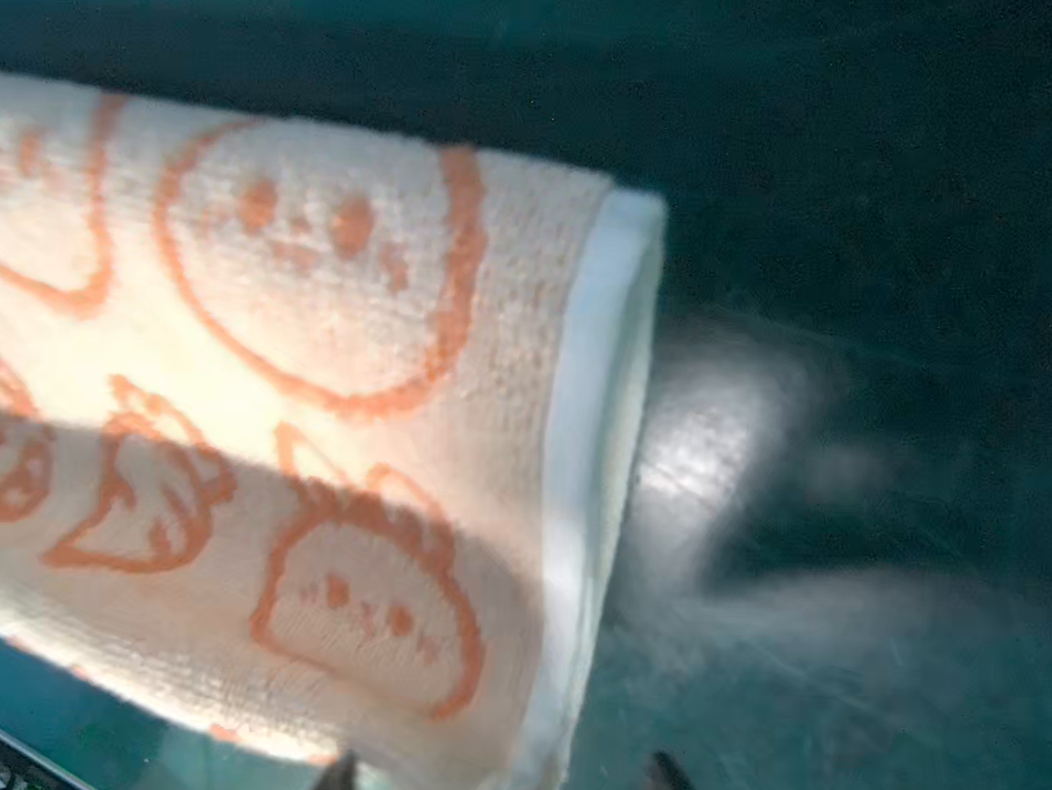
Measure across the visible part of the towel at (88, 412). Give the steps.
Physical size ~ 10.2 cm
Opposite edges: (41, 657), (149, 99)
Apparent size = sqrt((149 - 41)**2 + (657 - 99)**2) = 568 px
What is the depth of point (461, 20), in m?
0.076
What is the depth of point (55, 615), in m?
0.121
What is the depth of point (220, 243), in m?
0.080
